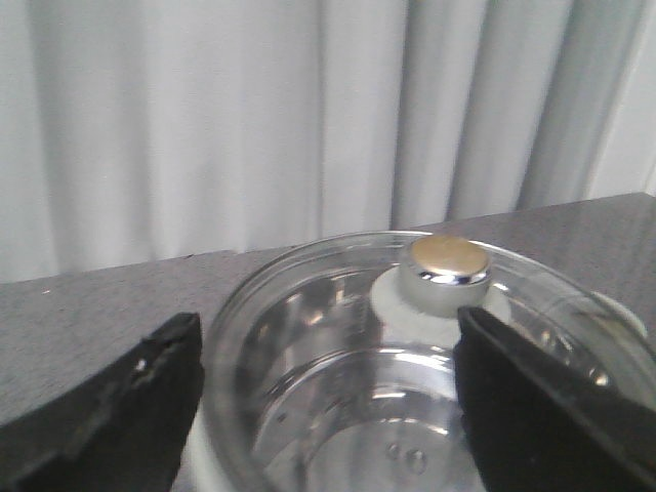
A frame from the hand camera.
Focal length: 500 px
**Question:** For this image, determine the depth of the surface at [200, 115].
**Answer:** 539 mm.

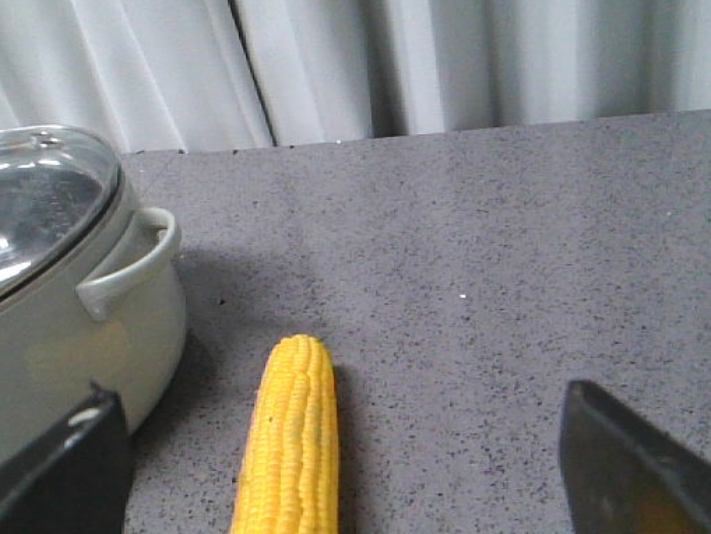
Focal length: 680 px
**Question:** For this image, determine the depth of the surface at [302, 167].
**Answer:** 668 mm.

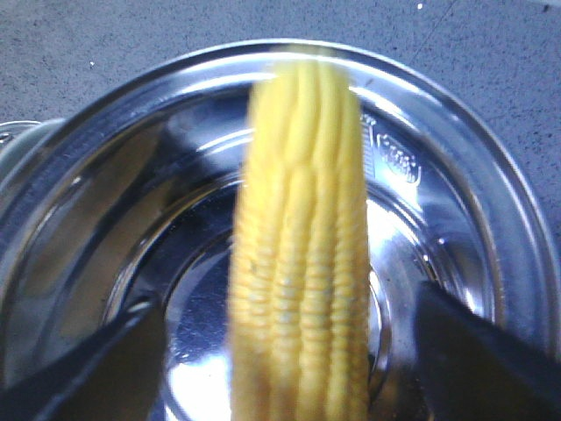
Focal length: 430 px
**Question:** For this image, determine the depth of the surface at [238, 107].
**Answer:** 230 mm.

